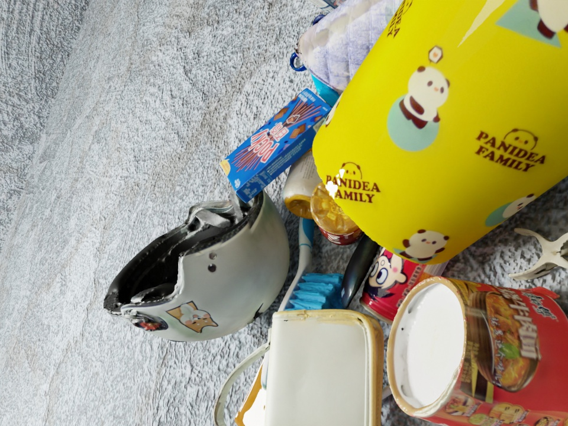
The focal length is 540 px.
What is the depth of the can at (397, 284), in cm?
56.9
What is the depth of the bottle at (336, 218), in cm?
60.3
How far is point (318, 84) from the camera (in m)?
0.78
